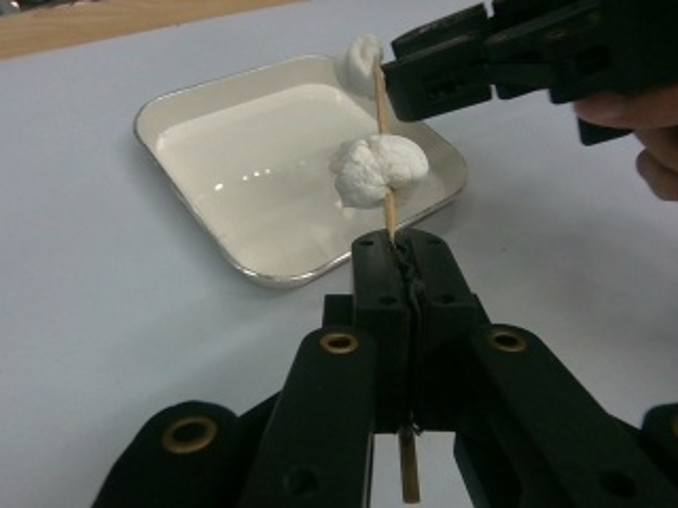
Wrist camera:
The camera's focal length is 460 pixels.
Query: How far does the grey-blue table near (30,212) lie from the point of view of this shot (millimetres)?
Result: 233 mm
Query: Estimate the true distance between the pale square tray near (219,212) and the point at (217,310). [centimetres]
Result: 5.8 cm
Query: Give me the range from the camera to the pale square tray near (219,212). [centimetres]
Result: 24.5 cm
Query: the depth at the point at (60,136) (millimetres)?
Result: 267 mm
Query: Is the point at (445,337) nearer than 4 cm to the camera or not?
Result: nope
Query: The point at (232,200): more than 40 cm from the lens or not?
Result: nope
